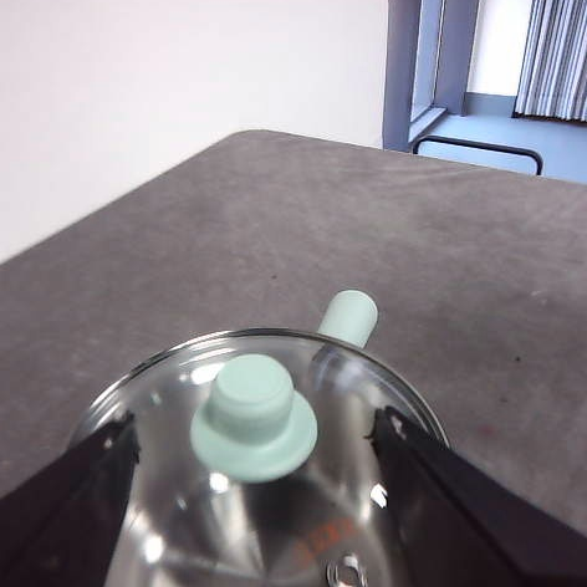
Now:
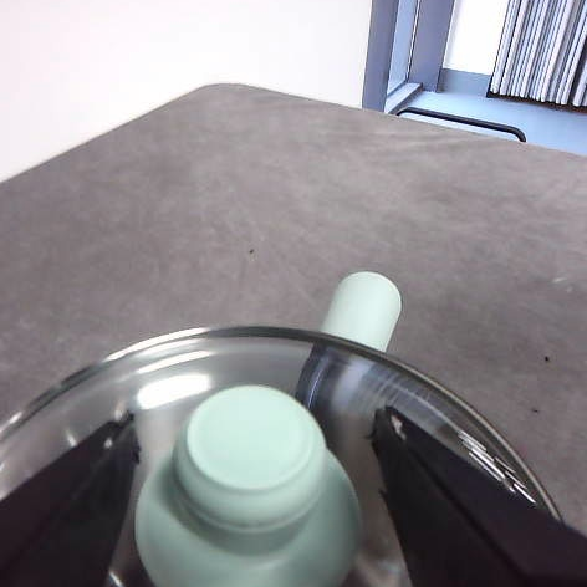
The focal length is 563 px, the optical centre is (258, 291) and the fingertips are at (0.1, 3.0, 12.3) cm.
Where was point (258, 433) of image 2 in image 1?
[255, 376]
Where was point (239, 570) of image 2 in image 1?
[247, 451]
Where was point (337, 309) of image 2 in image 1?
[329, 317]
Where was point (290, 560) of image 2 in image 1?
[274, 446]
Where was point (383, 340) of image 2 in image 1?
[361, 339]
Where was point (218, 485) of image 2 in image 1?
[232, 401]
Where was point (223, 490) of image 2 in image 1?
[235, 403]
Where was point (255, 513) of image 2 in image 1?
[253, 414]
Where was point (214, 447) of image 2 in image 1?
[231, 382]
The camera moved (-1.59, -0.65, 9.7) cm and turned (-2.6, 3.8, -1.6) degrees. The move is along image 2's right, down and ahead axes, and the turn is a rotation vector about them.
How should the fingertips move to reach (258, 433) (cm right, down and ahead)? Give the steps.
In image 1: (255, 376)
Lens distortion: small
Corrected for the turn = (255, 376) rotated by (2.6, -3.8, 1.6) degrees = (216, 350)
Shift in y = 350 − 433 = -83 px
Pixels from centre = 350 − 291 = 59 px
Depth = (focal length × move down − pixels from centre × move ahead) / shift = (563 × (-0.65) − 59 × 9.7) / (-83) = (-365.95 − 572.3) / (-83) = -938.25 / (-83) = 11.3 cm
Right of the camera = (x − centre x) × depth / focal length = (258 − 258) × 11.3 / 563 = 0.0 cm
Down from the camera = (y − centre y) × depth / focal length = (433 − 291) × 11.3 / 563 = 2.9 cm
Offset = (right, down, depth) − fingertips = (0.0, 2.9, 11.3) − (0.1, 3.0, 12.3) = (-0.1, -0.1, -1.0) cm
Between the fingers? yes
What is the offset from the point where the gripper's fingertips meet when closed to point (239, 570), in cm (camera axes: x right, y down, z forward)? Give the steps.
In image 1: (247, 451)
Lens distortion: small
Corrected for the turn = (247, 451) rotated by (2.6, -3.8, 1.6) degrees = (206, 423)
Shift in y = 423 − 570 = -147 px
Pixels from centre = 423 − 291 = 132 px
Depth = (focal length × move down − pixels from centre × move ahead) / shift = (563 × (-0.65) − 132 × 9.7) / (-147) = (-365.95 − 1280.4) / (-147) = -1646.35 / (-147) = 11.2 cm
Right of the camera = (x − centre x) × depth / focal length = (239 − 258) × 11.2 / 563 = -0.4 cm
Down from the camera = (y − centre y) × depth / focal length = (570 − 291) × 11.2 / 563 = 5.6 cm
Offset = (right, down, depth) − fingertips = (-0.4, 5.6, 11.2) − (0.1, 3.0, 12.3) = (-0.5, 2.6, -1.1) cm
Between the fingers? no
